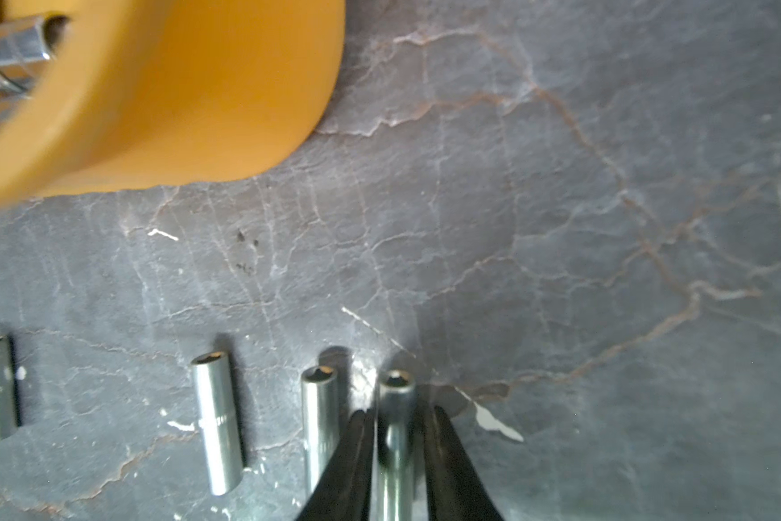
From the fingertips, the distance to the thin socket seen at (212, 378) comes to 69mm.
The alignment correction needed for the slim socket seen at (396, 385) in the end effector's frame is 1mm left and 15mm up.
